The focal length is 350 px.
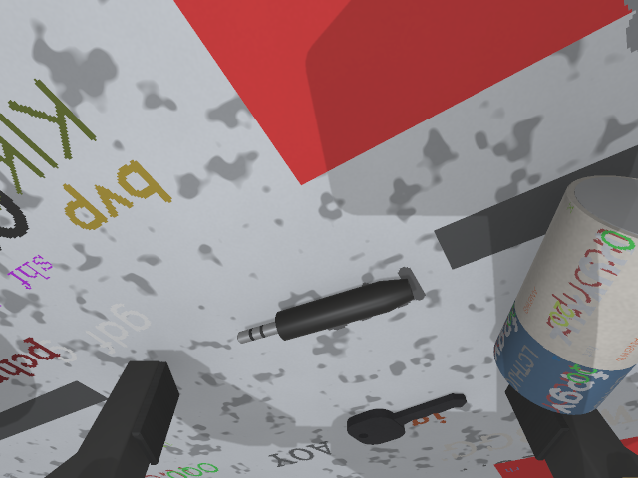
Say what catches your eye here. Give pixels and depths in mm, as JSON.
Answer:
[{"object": "plug", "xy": [334, 311], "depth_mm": 91}, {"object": "key", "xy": [392, 423], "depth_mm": 134}, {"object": "battery", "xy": [577, 302], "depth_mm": 68}]

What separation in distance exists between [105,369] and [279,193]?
0.309 ft

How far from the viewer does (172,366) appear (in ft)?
0.392

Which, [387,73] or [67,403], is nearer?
[387,73]

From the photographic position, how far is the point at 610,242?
6.0 cm

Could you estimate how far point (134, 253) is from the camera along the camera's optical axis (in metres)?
0.090

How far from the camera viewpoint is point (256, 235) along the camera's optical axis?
3.38 inches

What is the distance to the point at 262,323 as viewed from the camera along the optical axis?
10.5 centimetres

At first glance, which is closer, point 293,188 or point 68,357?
point 293,188

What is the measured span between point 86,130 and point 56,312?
6.2 centimetres

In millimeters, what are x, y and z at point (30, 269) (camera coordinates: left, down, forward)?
(76, 8, 94)

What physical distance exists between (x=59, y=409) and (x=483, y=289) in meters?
0.160

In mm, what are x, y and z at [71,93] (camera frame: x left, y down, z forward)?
(46, -27, 67)

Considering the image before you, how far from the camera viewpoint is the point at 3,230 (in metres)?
0.086

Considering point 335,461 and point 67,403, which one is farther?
point 335,461

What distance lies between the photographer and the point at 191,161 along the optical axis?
75mm

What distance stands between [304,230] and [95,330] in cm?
7.5

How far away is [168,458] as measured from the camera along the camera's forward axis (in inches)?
6.42
